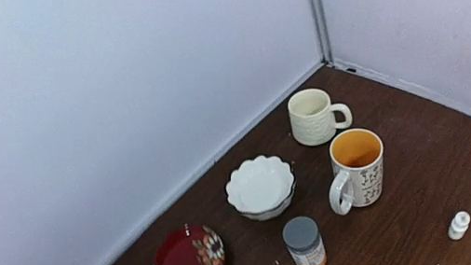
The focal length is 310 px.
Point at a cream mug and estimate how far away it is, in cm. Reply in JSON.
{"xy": [312, 116], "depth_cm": 62.4}
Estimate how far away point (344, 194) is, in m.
0.53
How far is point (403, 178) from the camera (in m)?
0.57
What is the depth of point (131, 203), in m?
0.65
